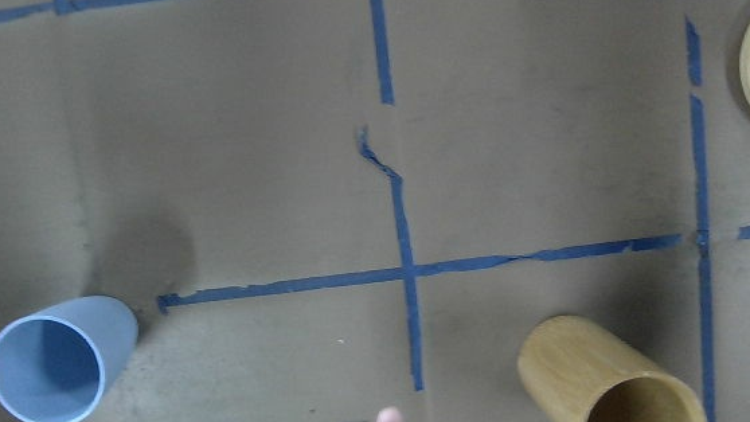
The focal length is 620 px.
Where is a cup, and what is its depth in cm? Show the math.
Position in the image: (54, 360)
Edges: (46, 308), (87, 414)
Size in the image = sqrt((87 - 46)**2 + (414 - 308)**2) = 114 px
True size ~ 8.0 cm
Depth = focal length * true size / size in the image = 620 * 8.0 / 114 = 43.5 cm
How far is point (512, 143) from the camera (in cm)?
48.8
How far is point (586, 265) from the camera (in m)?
0.503
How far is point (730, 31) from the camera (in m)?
0.473
